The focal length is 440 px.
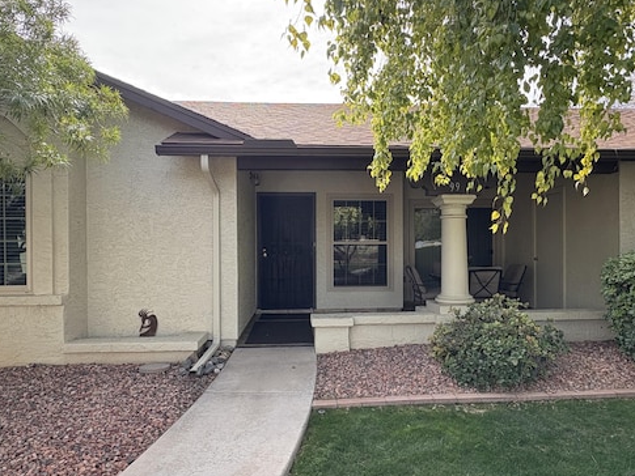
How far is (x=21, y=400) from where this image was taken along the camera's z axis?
4676 millimetres

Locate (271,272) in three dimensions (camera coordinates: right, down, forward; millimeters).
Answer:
(-937, 713, 9052)

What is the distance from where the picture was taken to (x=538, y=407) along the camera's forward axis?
4.46 metres

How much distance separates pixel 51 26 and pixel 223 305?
3.85 metres

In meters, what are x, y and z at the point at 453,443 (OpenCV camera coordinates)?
(1.16, 1.75, 3.68)

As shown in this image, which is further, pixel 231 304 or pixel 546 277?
pixel 546 277

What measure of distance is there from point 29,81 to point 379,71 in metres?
2.97

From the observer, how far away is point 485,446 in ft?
11.9

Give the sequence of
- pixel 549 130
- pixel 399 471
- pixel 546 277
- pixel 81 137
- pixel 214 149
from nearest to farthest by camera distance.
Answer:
pixel 549 130 < pixel 399 471 < pixel 81 137 < pixel 214 149 < pixel 546 277

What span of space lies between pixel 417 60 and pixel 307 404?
10.9 feet

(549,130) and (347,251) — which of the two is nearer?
(549,130)

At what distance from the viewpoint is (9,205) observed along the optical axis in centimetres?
585

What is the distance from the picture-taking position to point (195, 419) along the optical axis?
4.14 m

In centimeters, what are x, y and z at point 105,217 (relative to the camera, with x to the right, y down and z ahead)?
(-301, -29, 634)

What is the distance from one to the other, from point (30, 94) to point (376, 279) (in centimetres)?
651

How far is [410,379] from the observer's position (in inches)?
199

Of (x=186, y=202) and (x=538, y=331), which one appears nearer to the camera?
(x=538, y=331)

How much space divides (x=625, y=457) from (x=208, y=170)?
17.7 feet

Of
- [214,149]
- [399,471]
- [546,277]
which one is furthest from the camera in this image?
[546,277]

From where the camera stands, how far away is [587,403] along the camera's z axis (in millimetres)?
4553

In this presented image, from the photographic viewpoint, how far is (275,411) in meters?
4.27

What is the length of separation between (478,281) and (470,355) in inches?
153

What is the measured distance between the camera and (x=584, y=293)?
7.42 meters
